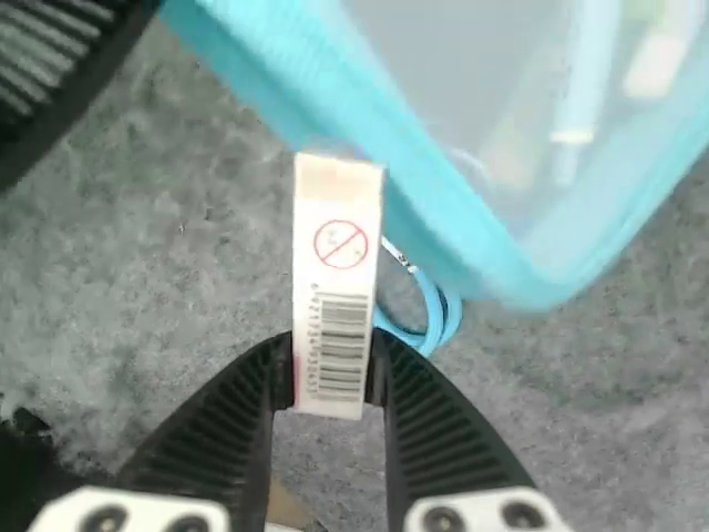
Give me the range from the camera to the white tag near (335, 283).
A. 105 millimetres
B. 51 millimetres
A.
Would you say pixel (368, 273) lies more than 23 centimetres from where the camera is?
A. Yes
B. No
B.
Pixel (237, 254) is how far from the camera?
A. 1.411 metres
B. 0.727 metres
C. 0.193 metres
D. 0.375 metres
C.
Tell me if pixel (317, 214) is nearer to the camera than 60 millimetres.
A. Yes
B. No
B.
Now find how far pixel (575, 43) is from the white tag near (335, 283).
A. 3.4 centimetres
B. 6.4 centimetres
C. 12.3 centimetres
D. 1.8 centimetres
C.
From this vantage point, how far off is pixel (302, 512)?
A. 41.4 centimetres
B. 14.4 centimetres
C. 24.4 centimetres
C.
